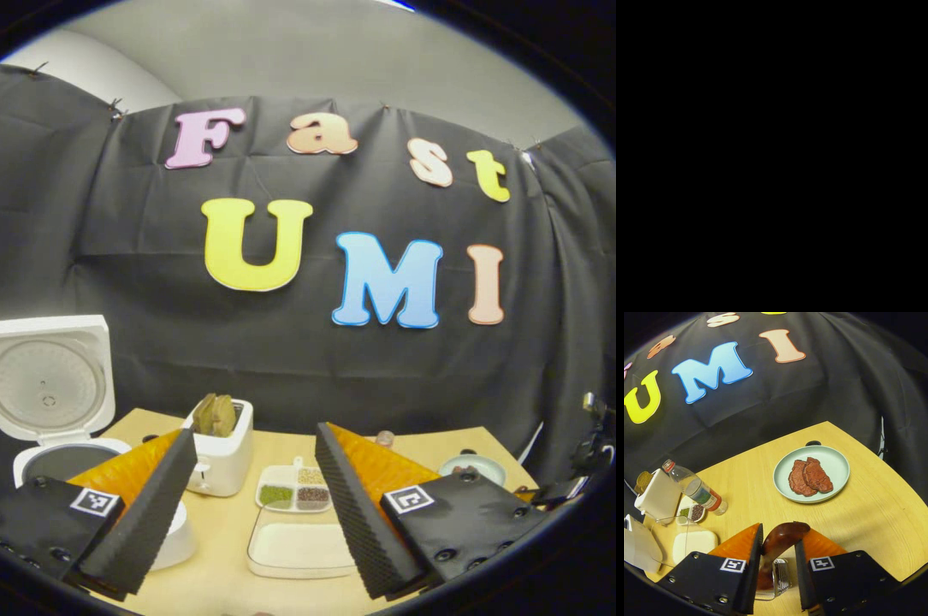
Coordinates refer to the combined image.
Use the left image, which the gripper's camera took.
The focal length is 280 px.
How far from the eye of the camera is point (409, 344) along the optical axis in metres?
0.877

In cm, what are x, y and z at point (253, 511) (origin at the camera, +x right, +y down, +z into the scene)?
(-8.7, 49.9, 42.6)

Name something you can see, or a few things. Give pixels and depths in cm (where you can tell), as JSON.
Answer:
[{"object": "white tray", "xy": [298, 547]}, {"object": "white holder", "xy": [222, 454], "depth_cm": 43.1}, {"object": "white rice cooker", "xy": [71, 463], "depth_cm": 29.0}]

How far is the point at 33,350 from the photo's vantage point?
248 mm

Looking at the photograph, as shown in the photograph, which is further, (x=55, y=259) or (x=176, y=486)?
(x=55, y=259)

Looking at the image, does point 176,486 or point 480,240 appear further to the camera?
point 480,240

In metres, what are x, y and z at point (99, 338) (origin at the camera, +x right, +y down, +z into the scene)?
(-0.335, 0.058, 0.344)

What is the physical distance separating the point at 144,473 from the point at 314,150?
3.426 ft

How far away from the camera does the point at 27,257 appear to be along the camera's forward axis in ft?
1.717

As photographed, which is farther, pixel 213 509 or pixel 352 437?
pixel 213 509

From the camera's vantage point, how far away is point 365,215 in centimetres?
85.5

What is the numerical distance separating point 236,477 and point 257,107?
1376 mm

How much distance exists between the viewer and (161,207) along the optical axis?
81.0 centimetres

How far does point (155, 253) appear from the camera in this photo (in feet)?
2.676

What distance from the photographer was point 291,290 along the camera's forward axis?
87.1 centimetres

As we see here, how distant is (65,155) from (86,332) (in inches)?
37.26

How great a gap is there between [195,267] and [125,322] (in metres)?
0.355

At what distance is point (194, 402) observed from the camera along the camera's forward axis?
2.911 feet
